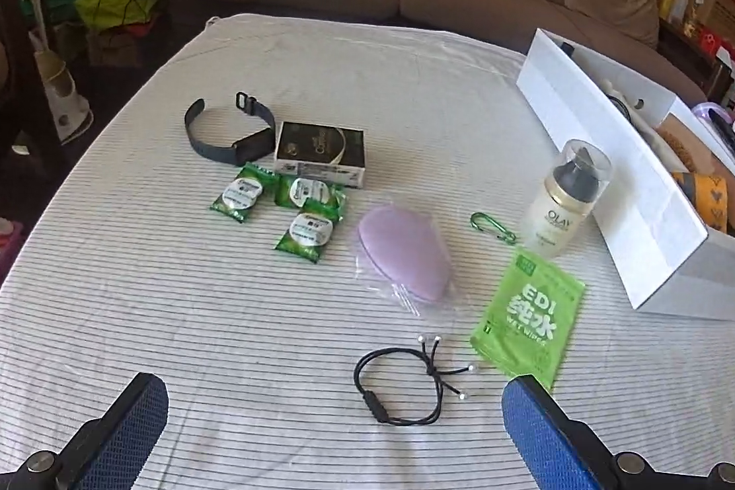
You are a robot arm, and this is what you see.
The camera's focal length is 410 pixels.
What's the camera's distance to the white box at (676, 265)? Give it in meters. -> The camera is 0.235 meters from the white box at (676, 265).
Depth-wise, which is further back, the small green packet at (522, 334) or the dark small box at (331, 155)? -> The dark small box is the farther one.
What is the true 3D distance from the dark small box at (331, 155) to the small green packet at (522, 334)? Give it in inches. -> Roughly 8.0 inches.
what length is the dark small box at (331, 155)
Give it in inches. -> Around 2.9 inches long.
